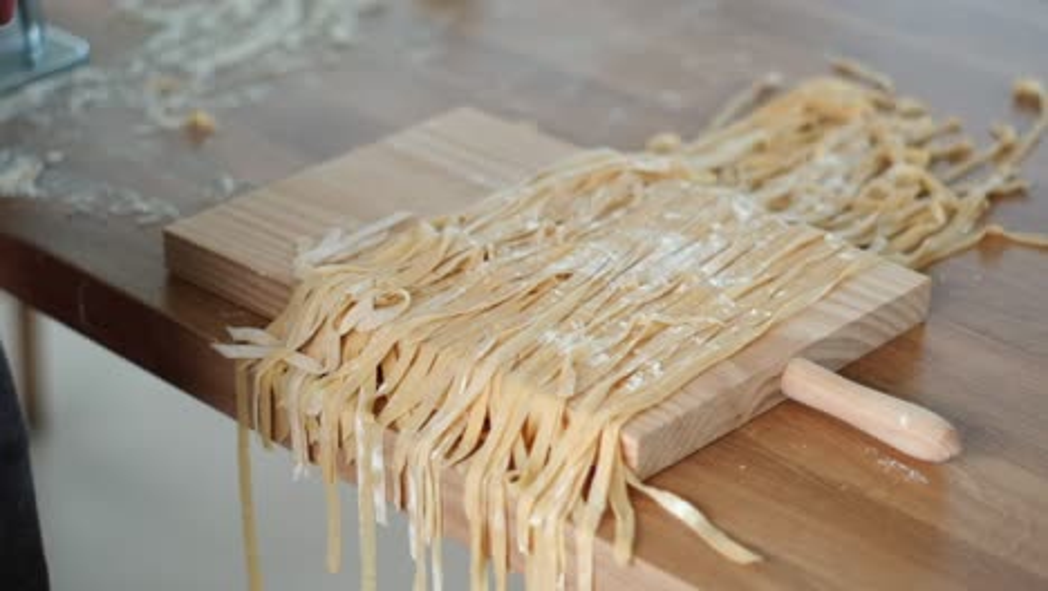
[INFO] camera depth of the wooden cutting board near <466, 177>: 1.6 metres
